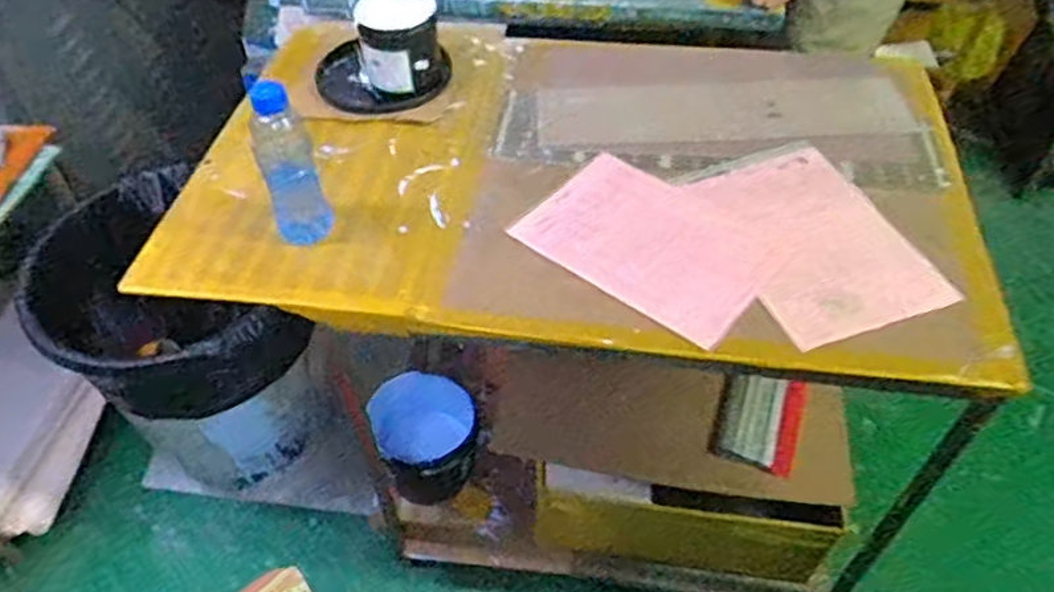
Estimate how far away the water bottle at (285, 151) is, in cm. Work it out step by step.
Edge pixels: (258, 79), (312, 244)
True size ~ 21.1 cm
Size in the image = sqrt((312 - 258)**2 + (244 - 79)**2) = 174 px
Focal length ~ 780 px
Distance from the camera = focal length * true size / size in the image = 780 * 21.1 / 174 = 94.6 cm
